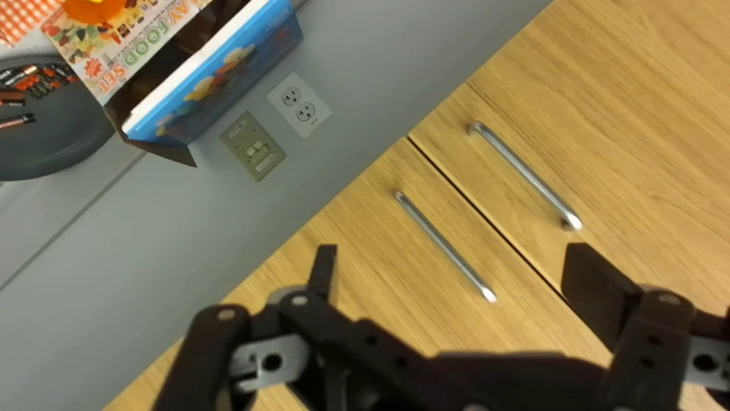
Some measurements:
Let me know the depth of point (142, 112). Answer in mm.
Depth: 552 millimeters.
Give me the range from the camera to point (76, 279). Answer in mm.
Close to 777 millimeters.
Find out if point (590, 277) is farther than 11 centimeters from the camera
yes
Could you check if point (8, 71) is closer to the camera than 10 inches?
no
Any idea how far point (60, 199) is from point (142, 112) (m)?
Straight line: 0.389 meters.
